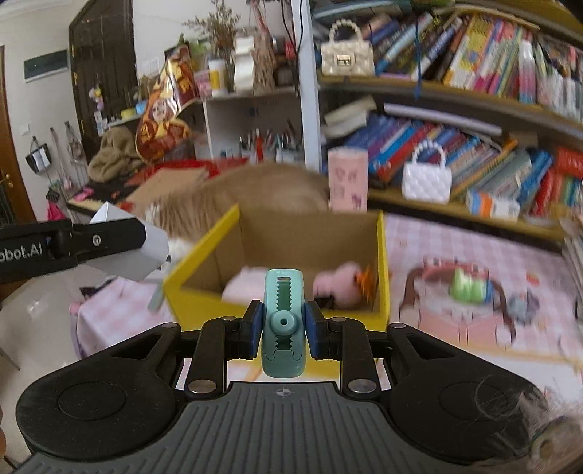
Input: is there a yellow box here
Output: Yes
Input: Find a pink cylinder. Give the pixel, then the depth in cm.
Output: x=348, y=179, 53.8 centimetres
Input: white quilted bag visible?
Output: Yes
